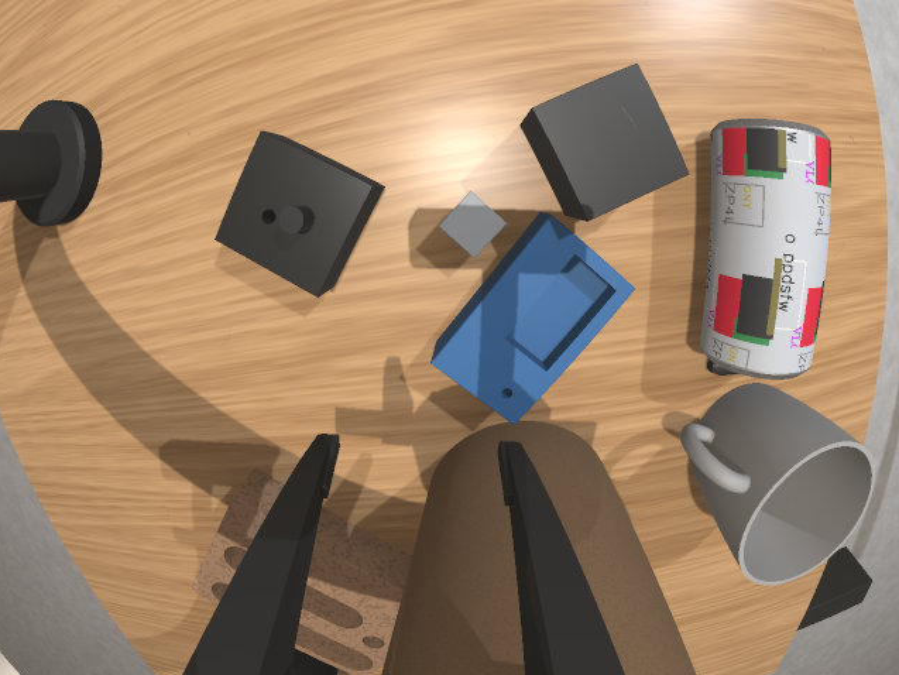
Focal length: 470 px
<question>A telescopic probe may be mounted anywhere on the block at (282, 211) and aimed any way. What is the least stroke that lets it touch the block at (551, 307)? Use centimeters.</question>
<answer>6.4</answer>
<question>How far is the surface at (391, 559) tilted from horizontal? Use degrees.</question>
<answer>90</answer>
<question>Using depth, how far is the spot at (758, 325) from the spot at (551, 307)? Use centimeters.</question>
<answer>10.4</answer>
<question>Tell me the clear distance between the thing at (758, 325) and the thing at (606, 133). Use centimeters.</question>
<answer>2.6</answer>
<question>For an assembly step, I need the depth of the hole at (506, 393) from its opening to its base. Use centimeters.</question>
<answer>0.7</answer>
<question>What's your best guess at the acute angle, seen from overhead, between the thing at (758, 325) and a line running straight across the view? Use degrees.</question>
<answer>89</answer>
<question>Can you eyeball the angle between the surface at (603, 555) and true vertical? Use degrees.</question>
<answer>2</answer>
